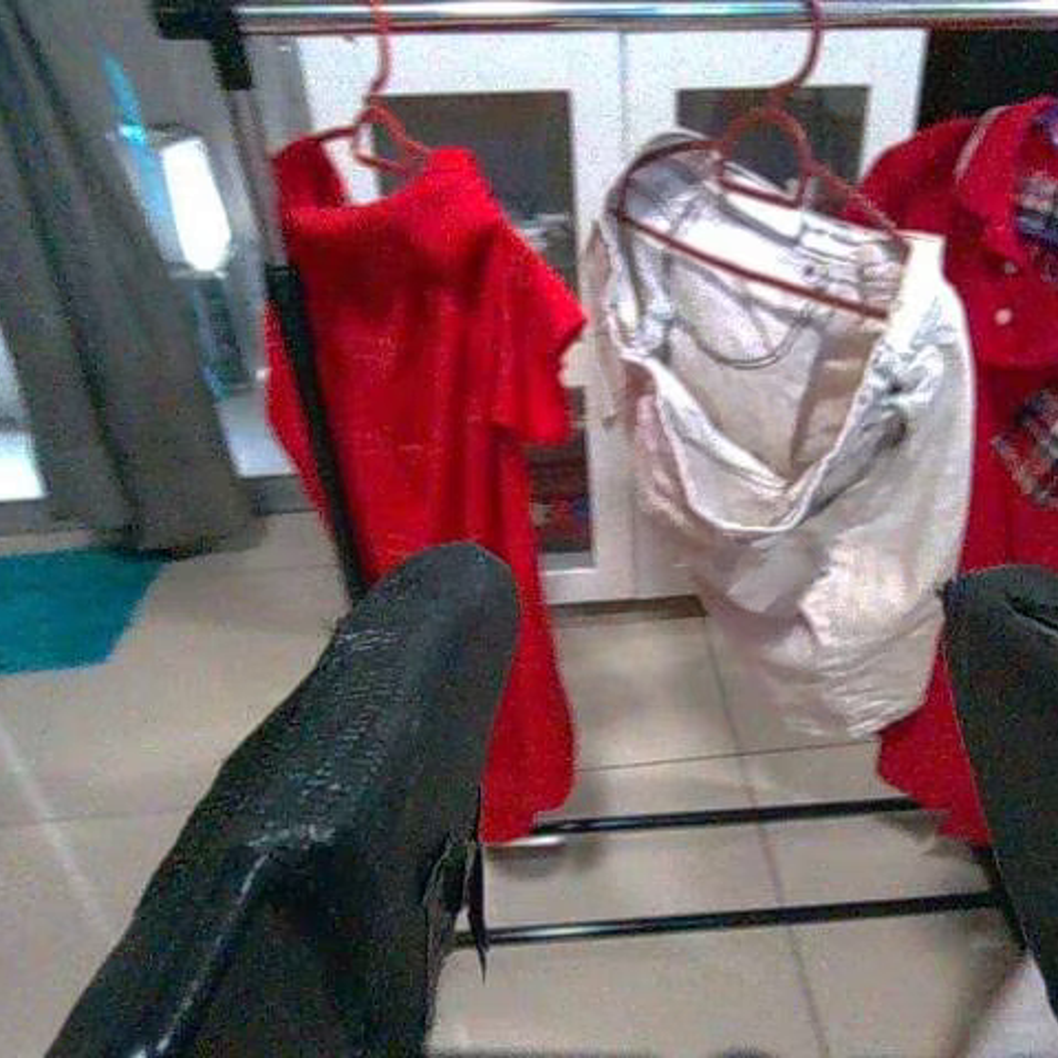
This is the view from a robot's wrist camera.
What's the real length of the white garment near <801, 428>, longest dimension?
47.8 centimetres
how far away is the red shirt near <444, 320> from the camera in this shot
61.8 centimetres
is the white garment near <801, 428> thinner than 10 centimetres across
No
